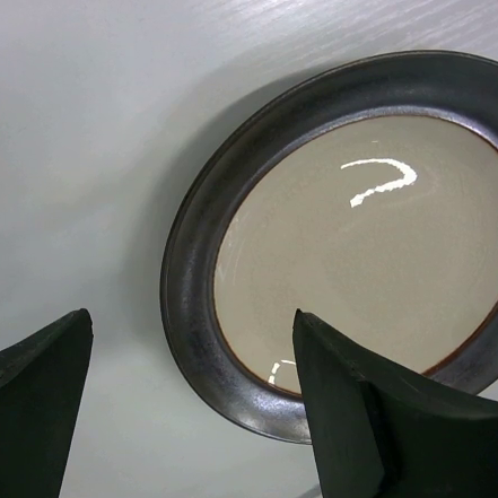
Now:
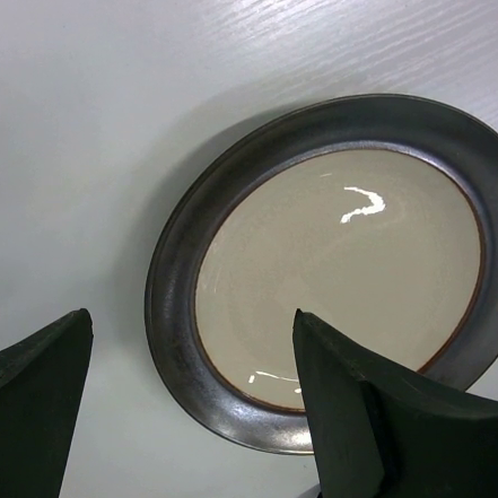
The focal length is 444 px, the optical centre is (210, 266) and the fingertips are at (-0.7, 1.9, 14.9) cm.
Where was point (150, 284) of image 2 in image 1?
[166, 263]
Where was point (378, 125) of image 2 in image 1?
[420, 88]
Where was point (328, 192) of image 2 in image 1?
[358, 164]
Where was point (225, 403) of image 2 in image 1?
[244, 391]
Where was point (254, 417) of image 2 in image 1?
[274, 405]
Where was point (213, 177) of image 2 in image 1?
[235, 148]
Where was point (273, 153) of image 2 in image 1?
[303, 119]
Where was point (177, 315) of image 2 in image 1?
[195, 298]
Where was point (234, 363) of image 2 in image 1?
[256, 350]
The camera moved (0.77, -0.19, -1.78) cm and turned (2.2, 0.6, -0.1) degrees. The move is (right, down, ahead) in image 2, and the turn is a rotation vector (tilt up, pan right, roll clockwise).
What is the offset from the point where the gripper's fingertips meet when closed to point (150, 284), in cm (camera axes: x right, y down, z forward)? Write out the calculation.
In image 1: (166, 263)
Lens distortion: small
Without the rotation = (166, 263) rotated by (-2.2, -0.6, 0.1) degrees = (161, 280)
Disparity in x = 161 - 150 = 11 px
Pixels from centre = 161 - 210 = -49 px
Depth = (focal length · move right - pixels from centre · move ahead) / disparity = (444 · 0.77 - (-49) · (-1.78)) / 11 = (341.88 - 87.22) / 11 = 254.66 / 11 = 23.2 cm
Right of the camera = (x - centre x) · depth / focal length = (150 - 210) · 23.2 / 444 = -3.1 cm
Down from the camera = (y - centre y) · depth / focal length = (284 - 266) · 23.2 / 444 = 0.9 cm
Offset = (right, down, depth) - fingertips = (-3.1, 0.9, 23.2) - (-0.7, 1.9, 14.9) = (-2.4, -1.0, 8.3) cm
Between the fingers? no
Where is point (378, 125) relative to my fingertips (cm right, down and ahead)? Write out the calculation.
In image 1: (420, 88)
Lens distortion: small
Without the rotation = (420, 88) rotated by (-2.2, -0.6, 0.1) degrees = (412, 109)
Disparity in x = 412 - 378 = 34 px
Pixels from centre = 412 - 210 = 202 px
Depth = (focal length · move right - pixels from centre · move ahead) / disparity = (444 · 0.77 - 202 · (-1.78)) / 34 = (341.88 - (-359.56)) / 34 = 701.44 / 34 = 20.6 cm
Right of the camera = (x - centre x) · depth / focal length = (378 - 210) · 20.6 / 444 = 7.8 cm
Down from the camera = (y - centre y) · depth / focal length = (125 - 266) · 20.6 / 444 = -6.5 cm
Offset = (right, down, depth) - fingertips = (7.8, -6.5, 20.6) - (-0.7, 1.9, 14.9) = (8.5, -8.4, 5.7) cm
Between the fingers? no
